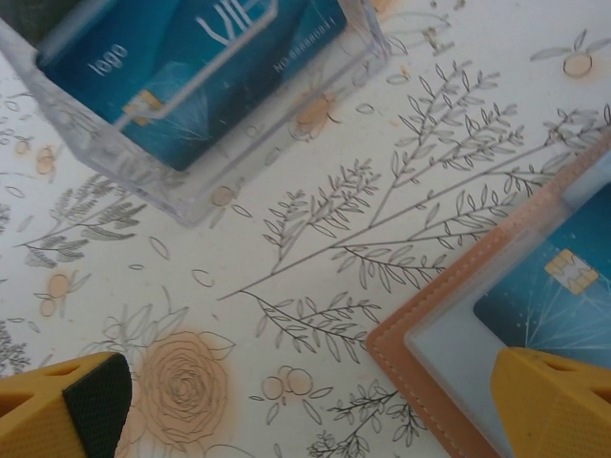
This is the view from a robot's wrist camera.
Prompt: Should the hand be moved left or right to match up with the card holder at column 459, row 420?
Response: For the card holder at column 459, row 420, it's right.

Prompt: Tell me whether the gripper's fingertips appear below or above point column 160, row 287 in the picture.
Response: In the picture, the gripper's fingertips are below point column 160, row 287.

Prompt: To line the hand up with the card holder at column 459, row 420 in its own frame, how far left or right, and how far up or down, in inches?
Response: It's 1.9 inches to the right and 1.3 inches down.

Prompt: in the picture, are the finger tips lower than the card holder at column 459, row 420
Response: No.

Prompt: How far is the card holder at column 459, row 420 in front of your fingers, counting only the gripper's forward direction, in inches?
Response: Something like 0.4 inches.

